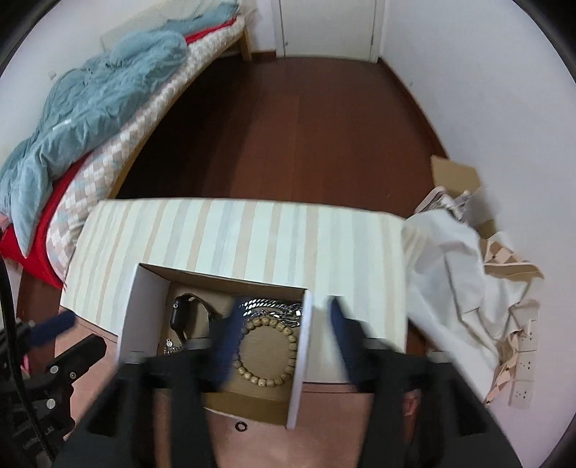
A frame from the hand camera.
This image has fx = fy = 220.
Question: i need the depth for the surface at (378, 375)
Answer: About 6.2 centimetres

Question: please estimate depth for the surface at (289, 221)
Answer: About 28.2 centimetres

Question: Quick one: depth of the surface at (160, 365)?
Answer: About 6.5 centimetres

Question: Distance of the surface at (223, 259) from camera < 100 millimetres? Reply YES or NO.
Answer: NO

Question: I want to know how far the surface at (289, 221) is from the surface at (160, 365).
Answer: About 23.6 centimetres

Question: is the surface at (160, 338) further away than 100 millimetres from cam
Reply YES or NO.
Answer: YES

